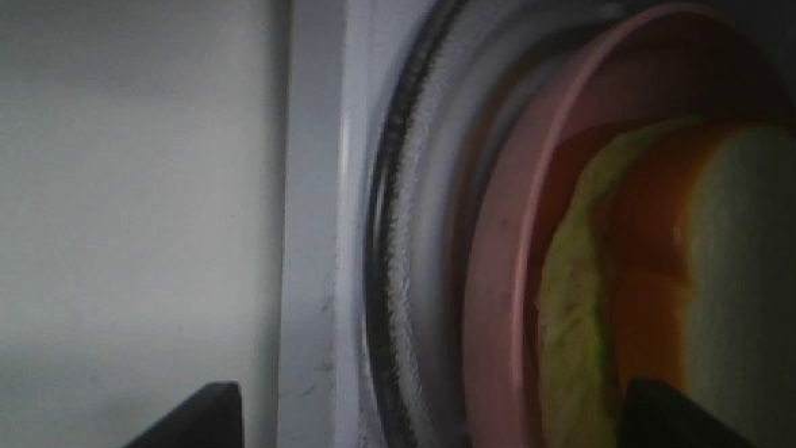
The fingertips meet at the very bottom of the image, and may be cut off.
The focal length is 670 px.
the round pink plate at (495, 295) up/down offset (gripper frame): 0.7 centimetres up
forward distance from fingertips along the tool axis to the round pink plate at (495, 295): 4.4 centimetres
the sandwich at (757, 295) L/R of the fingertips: right
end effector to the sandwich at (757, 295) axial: 8.0 centimetres
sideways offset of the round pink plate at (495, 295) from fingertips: 1.5 centimetres right
